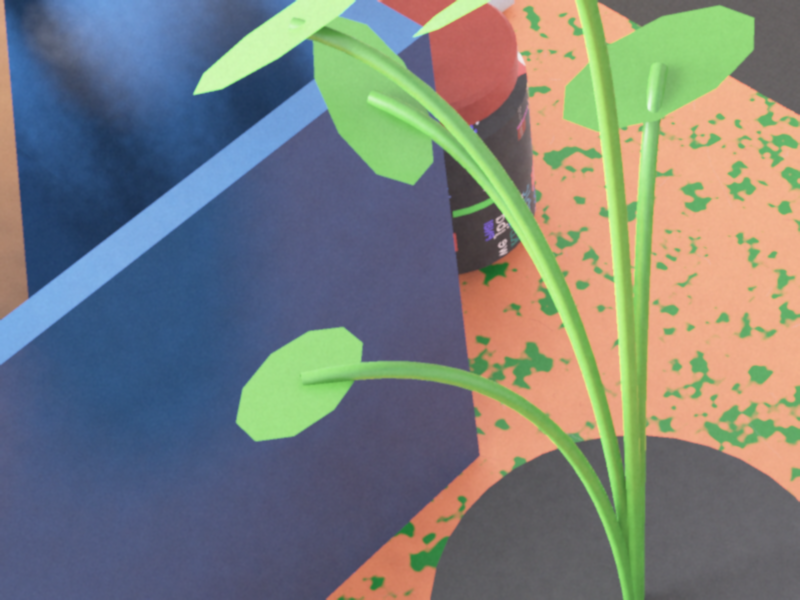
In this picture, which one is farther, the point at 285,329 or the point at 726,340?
the point at 726,340

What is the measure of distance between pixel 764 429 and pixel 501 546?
187 mm

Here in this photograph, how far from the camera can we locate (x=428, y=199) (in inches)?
23.51

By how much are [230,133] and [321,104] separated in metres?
0.140

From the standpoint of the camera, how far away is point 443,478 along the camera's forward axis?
0.705m

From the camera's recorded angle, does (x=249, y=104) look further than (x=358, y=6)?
Yes

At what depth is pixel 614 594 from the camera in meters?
0.547

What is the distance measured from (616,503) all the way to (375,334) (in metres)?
0.137

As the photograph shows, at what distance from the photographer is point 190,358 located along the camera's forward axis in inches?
21.46

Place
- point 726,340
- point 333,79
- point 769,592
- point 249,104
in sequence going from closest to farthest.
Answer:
point 333,79
point 769,592
point 249,104
point 726,340

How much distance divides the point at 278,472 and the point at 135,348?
106mm

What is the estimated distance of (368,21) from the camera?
0.555 m

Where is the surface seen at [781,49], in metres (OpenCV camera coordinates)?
(0.426, -0.280, 2.073)

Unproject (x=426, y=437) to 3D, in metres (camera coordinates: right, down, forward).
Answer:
(0.010, 0.050, 0.678)

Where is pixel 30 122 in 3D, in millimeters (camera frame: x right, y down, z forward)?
(-162, -78, 816)

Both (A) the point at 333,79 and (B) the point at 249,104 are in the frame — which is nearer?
(A) the point at 333,79

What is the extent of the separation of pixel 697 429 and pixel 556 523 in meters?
0.166

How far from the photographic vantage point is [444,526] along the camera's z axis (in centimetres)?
69.9

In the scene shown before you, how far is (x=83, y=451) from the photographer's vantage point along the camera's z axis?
0.530 meters

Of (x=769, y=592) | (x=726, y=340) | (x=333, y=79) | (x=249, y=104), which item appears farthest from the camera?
(x=726, y=340)

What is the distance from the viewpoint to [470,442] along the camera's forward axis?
706 millimetres

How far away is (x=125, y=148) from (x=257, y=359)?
0.210 m

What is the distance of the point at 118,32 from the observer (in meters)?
0.685
